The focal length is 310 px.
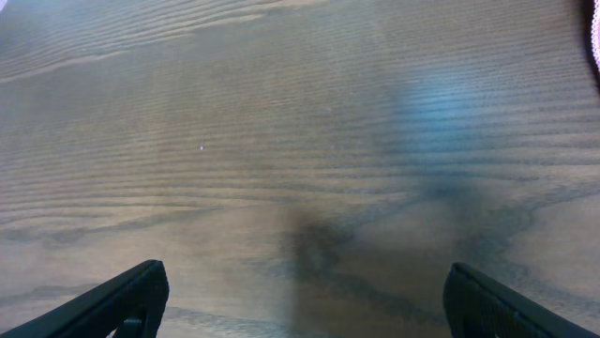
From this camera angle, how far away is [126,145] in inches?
10.07

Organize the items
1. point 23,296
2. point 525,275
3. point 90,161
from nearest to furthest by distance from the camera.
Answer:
point 525,275 < point 23,296 < point 90,161

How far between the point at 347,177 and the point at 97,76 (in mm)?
288

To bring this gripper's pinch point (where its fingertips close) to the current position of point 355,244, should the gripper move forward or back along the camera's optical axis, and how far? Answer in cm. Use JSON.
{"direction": "forward", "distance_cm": 7.3}

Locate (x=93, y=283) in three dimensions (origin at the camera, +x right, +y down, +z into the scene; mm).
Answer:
(-144, 78, 208)

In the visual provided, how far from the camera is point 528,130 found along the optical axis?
0.545 feet

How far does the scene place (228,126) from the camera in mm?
231

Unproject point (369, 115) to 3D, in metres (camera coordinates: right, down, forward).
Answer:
(0.044, -0.036, 0.199)

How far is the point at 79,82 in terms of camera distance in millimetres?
316

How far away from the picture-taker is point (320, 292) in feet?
0.535

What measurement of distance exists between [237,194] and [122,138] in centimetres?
13.3

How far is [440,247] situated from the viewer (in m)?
0.155

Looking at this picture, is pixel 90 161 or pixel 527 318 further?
pixel 90 161

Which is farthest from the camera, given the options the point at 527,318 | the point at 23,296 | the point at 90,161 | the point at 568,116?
the point at 90,161

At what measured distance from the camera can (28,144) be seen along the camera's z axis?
11.68 inches

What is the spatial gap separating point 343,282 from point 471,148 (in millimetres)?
103

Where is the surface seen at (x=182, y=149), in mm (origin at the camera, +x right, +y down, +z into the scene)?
(-93, -15, 235)

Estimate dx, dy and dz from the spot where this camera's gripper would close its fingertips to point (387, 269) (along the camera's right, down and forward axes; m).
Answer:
(0.046, 0.018, 0.063)

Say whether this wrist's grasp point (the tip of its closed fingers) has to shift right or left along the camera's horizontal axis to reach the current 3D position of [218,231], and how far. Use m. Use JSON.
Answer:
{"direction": "left", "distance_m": 0.053}

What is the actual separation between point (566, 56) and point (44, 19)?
562 millimetres

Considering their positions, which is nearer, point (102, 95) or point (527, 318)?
point (527, 318)

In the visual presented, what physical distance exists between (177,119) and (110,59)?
0.462 ft

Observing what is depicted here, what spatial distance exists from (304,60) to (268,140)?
72 millimetres

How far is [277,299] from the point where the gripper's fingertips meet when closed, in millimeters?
83

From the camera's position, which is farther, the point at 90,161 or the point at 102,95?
the point at 102,95

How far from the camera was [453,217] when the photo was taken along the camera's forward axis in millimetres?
159

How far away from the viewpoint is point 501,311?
0.068 m
